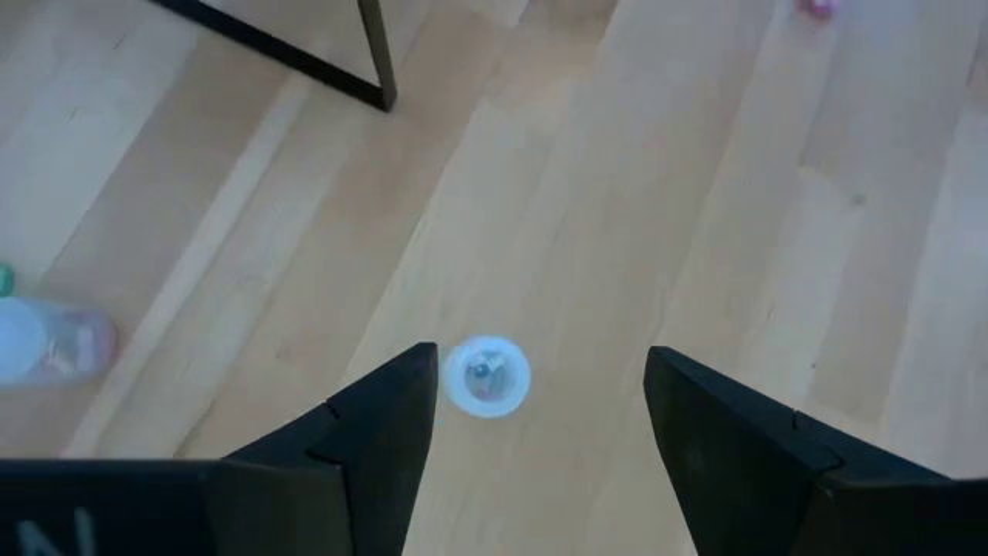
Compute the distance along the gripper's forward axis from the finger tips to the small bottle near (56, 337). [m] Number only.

0.078

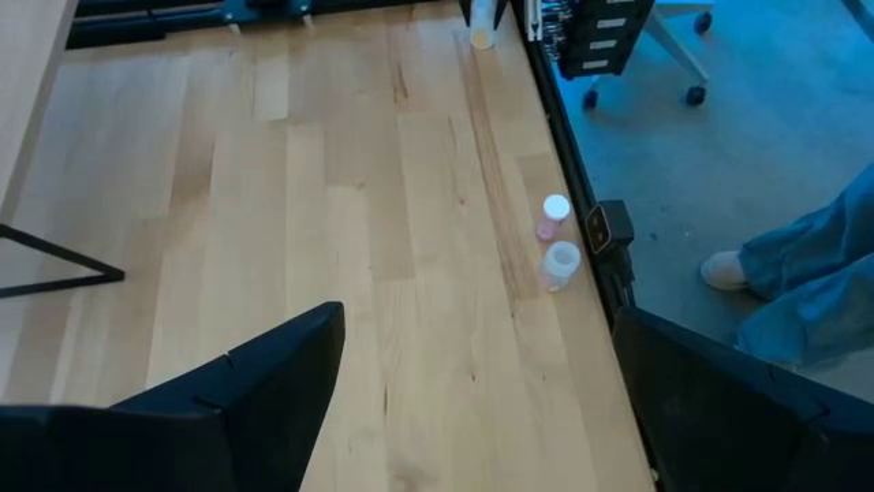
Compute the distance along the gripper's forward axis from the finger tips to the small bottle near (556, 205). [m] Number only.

0.336

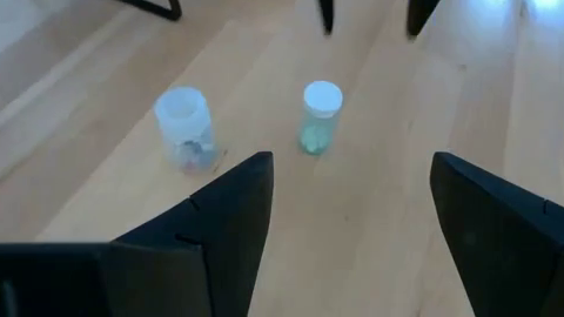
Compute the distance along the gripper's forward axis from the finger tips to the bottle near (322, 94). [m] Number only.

0.147

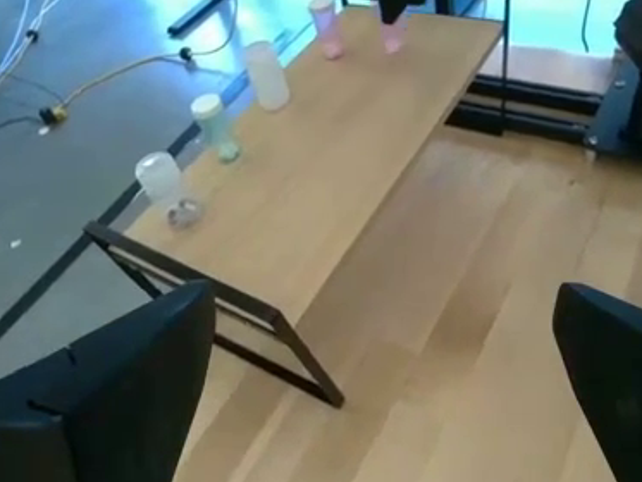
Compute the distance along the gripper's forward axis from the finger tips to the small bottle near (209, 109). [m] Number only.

0.384

